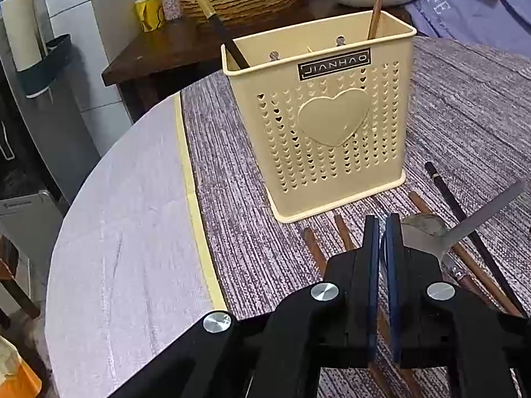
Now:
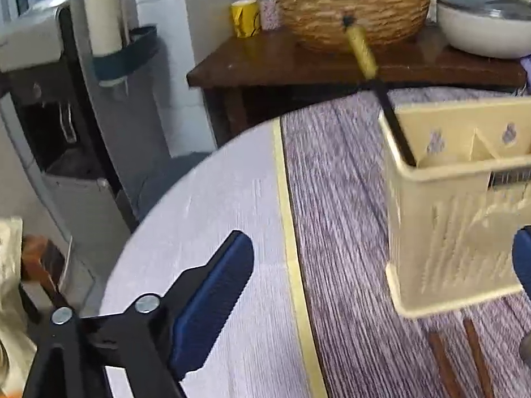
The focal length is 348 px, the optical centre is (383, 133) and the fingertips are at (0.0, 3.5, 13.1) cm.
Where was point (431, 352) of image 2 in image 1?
[307, 248]
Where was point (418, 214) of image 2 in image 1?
[248, 106]
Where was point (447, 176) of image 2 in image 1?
[259, 69]
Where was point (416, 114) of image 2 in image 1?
[253, 39]
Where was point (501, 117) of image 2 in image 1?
[330, 32]
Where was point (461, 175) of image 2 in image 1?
[270, 66]
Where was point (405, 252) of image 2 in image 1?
[256, 149]
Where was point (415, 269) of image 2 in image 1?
[270, 166]
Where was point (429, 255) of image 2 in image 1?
[275, 148]
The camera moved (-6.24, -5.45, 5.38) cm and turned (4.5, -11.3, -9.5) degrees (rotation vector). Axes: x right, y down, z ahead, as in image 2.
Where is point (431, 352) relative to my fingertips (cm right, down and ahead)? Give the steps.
Same point in image 1: (307, 248)
Lens distortion: too large to triangulate
Depth by eye ~ 22.5 cm
Right of the camera ~ 3.6 cm
Down from the camera ~ 16.6 cm
From the fingertips = (right, down, depth) - fingertips = (3.6, 16.6, 22.5) - (0.0, 3.5, 13.1) = (3.6, 13.1, 9.4) cm
Is that point where the fingertips would close? no
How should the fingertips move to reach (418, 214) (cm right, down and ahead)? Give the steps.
Same point in image 1: (248, 106)
Lens distortion: small
With the camera's turn undone = (248, 106) rotated by (-4.5, 11.3, 9.5) degrees = (326, 119)
Disparity in y = 119 - 214 = -95 px
Pixels from centre = 119 - 133 = -14 px
Depth = (focal length * move down - pixels from centre * move ahead) / disparity = (348 * (-5.45) - (-14) * 5.38) / (-95) = (-1896.6 - (-75.32)) / (-95) = -1821.28 / (-95) = 19.2 cm
Right of the camera = (x - centre x) * depth / focal length = (418 - 383) * 19.2 / 348 = 1.9 cm
Down from the camera = (y - centre y) * depth / focal length = (214 - 133) * 19.2 / 348 = 4.5 cm
From the fingertips = (right, down, depth) - fingertips = (1.9, 4.5, 19.2) - (0.0, 3.5, 13.1) = (1.9, 1.0, 6.1) cm
Is that point where the fingertips would close? no
